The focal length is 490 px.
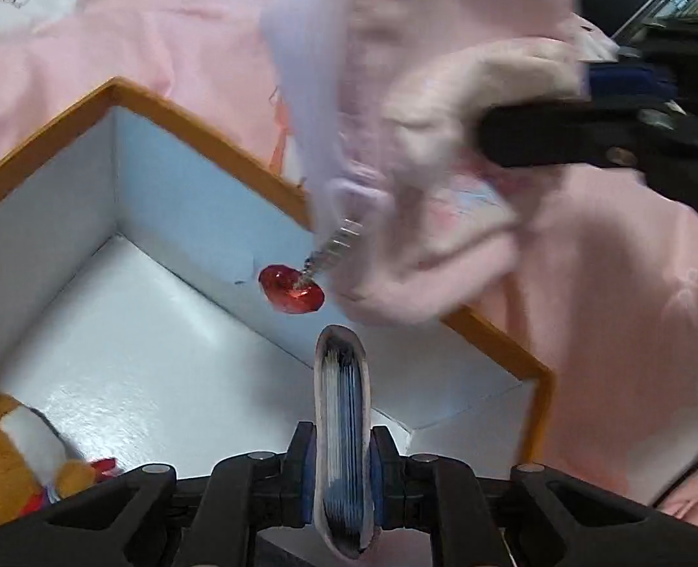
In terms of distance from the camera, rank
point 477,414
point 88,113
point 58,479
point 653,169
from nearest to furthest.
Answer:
point 653,169
point 58,479
point 88,113
point 477,414

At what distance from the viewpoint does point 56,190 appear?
6.70 inches

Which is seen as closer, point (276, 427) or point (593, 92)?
point (593, 92)

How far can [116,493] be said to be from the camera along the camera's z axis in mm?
81

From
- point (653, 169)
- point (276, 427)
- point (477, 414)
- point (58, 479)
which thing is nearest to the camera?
point (653, 169)

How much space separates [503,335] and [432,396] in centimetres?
5.5

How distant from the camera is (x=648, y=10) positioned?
1404mm

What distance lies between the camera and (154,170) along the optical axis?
0.194 metres

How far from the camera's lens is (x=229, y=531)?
0.070 m

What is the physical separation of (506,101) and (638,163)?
32 millimetres

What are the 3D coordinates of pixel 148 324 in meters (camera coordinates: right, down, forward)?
(-0.098, 0.019, 0.222)

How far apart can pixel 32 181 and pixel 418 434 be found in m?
0.206

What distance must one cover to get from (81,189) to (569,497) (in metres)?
0.211

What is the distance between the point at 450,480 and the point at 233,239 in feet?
0.478

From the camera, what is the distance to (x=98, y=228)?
0.722 ft

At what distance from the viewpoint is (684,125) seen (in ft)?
0.258

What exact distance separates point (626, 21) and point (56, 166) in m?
2.022

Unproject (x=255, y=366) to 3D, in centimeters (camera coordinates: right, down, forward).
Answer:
(-4.6, 4.1, 23.5)

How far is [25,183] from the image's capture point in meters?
0.148

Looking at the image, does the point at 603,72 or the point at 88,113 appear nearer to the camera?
the point at 603,72

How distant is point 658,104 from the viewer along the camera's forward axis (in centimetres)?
8.5

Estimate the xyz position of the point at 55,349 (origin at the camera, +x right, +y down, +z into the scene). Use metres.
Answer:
(-0.140, 0.029, 0.198)

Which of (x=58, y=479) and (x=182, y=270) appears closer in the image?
(x=58, y=479)
